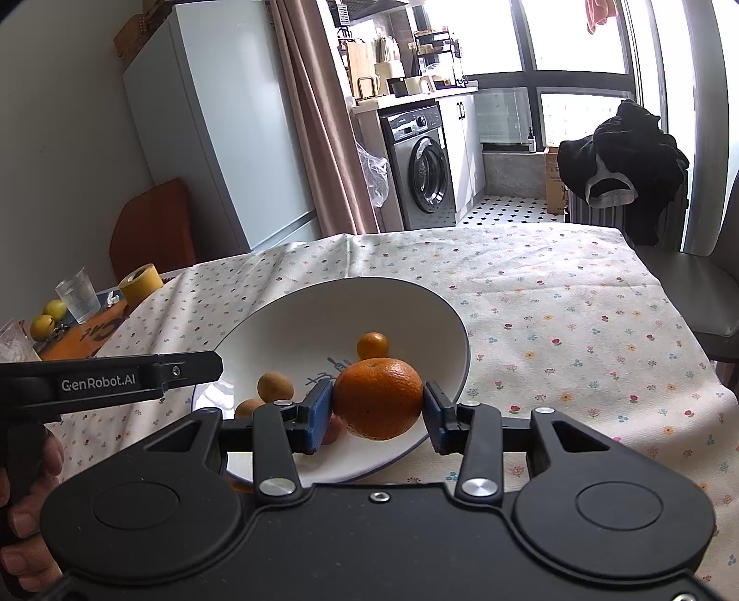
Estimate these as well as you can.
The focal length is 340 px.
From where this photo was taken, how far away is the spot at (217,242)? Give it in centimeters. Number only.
108.4

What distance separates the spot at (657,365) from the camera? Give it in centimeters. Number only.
19.9

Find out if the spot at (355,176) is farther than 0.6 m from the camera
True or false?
True.

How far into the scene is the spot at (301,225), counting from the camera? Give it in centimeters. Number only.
120.9

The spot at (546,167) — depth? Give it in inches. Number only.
79.0

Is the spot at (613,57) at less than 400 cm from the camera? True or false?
True.

